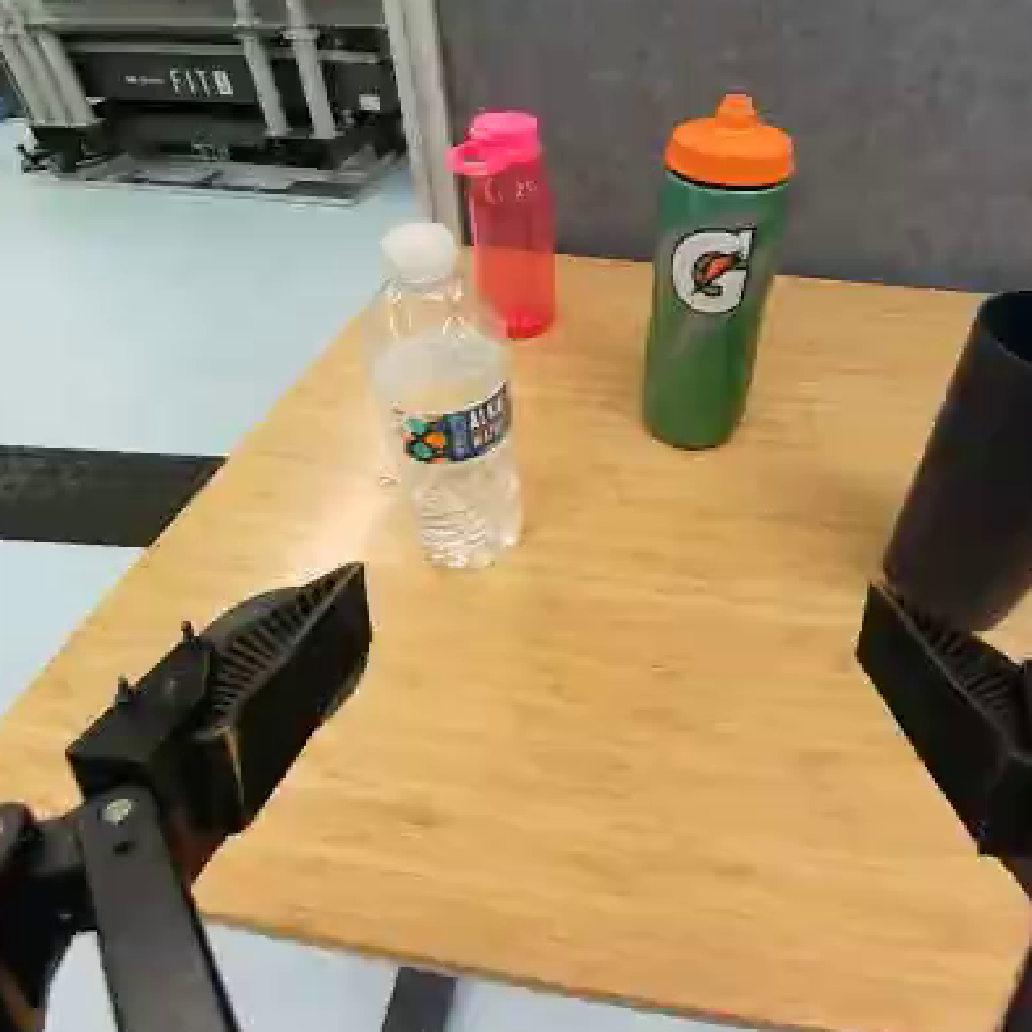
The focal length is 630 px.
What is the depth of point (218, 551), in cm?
36.5
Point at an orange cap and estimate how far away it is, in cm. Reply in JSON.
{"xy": [732, 142], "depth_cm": 32.3}
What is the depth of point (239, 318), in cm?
186.8
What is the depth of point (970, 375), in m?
0.269
